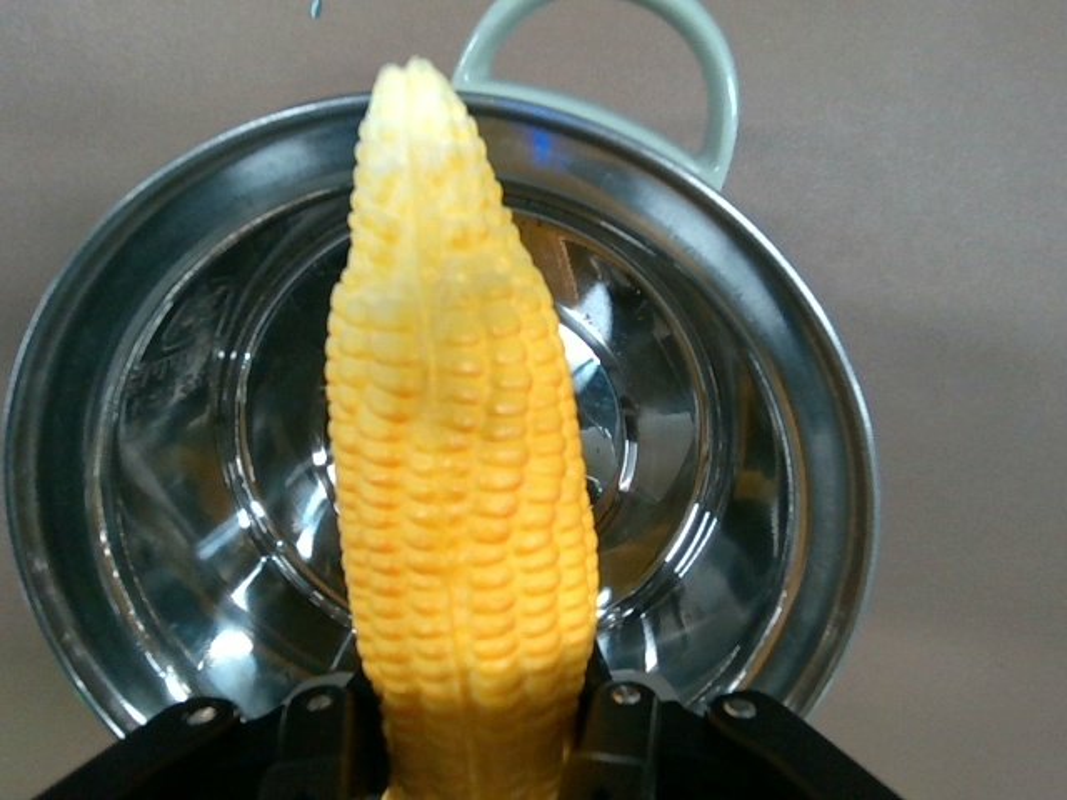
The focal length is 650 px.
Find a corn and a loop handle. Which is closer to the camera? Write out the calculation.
Corn: at (459, 500), depth ~ 10.6 cm
Loop handle: at (611, 67), depth ~ 26.5 cm
Comparison: 10.6 < 26.5
Answer: corn
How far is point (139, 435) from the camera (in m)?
0.192
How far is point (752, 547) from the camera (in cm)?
20.0
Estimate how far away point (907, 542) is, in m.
0.325
